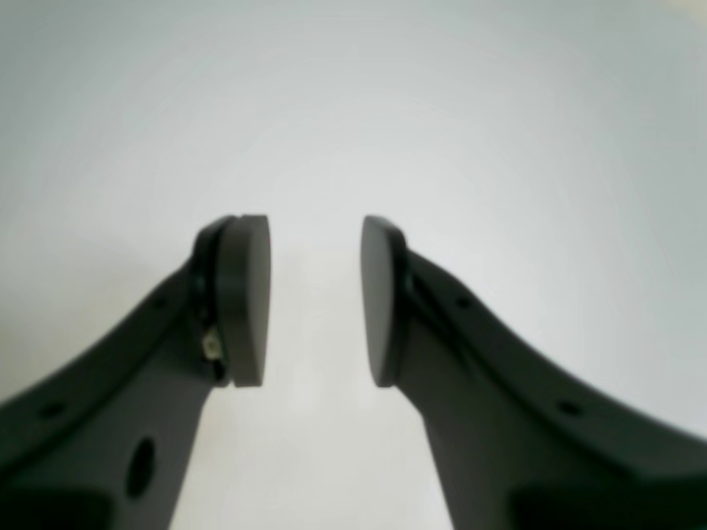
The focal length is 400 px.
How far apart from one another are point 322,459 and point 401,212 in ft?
0.445

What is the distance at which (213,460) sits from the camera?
0.163 metres

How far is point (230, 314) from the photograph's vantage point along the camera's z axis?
83 millimetres

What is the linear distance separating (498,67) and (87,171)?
287 millimetres

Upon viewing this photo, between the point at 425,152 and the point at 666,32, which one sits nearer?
the point at 425,152

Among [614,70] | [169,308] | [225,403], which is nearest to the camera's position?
[169,308]

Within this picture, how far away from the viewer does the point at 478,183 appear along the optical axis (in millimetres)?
256

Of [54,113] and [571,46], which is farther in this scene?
[571,46]

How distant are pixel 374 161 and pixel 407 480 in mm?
171

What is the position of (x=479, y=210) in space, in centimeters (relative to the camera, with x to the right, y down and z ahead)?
(7.3, -3.2, 24.8)

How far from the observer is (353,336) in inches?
7.80

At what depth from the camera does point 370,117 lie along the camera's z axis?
26.1 centimetres

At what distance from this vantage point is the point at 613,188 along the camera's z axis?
0.279 metres

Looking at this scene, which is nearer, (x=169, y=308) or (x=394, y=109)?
(x=169, y=308)

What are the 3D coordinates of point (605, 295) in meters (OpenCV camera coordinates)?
(0.140, 0.017, 0.241)

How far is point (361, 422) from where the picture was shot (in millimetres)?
183

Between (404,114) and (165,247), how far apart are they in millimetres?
172

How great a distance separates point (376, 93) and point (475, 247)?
0.403ft

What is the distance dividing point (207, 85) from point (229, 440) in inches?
8.24

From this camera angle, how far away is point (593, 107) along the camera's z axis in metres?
0.311

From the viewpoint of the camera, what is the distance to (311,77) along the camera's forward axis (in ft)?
0.874

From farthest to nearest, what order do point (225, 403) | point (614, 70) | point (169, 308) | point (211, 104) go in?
point (614, 70), point (211, 104), point (225, 403), point (169, 308)

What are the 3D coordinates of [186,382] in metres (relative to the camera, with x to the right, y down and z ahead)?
(-0.034, 0.024, 0.079)
